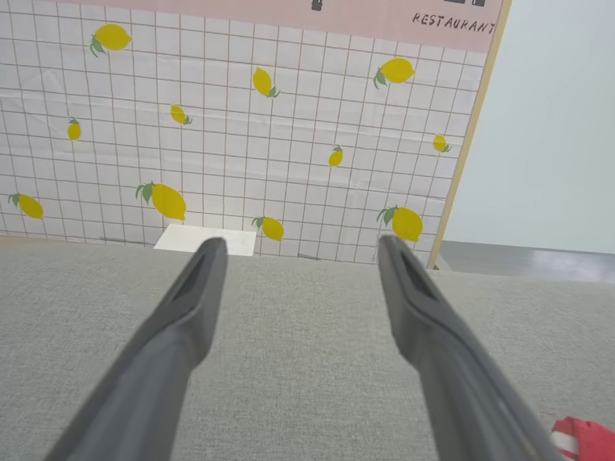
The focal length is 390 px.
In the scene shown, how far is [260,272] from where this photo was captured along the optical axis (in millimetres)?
412

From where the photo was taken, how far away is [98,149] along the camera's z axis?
85.8 centimetres

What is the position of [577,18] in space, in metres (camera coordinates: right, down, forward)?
(0.685, -0.539, 0.959)

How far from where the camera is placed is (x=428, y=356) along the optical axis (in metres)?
0.07

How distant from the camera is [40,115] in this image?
0.81 metres

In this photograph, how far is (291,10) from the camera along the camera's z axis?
2.479ft

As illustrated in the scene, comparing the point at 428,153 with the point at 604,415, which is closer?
the point at 604,415

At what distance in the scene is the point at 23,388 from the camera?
0.800 ft

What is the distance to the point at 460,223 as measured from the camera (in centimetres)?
120.9

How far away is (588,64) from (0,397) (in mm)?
1341

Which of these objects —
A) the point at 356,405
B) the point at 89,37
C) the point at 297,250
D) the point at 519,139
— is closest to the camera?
the point at 356,405

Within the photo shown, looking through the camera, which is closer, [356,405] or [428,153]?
[356,405]

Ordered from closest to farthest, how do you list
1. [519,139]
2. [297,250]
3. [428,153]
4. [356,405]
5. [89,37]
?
[356,405] < [89,37] < [428,153] < [297,250] < [519,139]

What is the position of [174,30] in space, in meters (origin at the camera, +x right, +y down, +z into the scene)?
(-0.273, -0.412, 0.754)

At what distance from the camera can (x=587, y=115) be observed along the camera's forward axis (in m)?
1.07

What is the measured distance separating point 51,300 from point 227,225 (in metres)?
0.64

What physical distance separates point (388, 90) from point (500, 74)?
376 mm

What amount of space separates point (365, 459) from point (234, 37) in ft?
2.57

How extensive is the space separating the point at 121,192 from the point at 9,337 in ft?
2.27

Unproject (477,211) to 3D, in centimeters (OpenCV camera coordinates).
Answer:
(52.0, -6.0, 119.3)

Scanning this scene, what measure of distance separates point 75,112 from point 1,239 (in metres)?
0.43

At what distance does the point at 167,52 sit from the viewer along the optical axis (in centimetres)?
77.2

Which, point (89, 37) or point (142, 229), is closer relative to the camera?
point (89, 37)
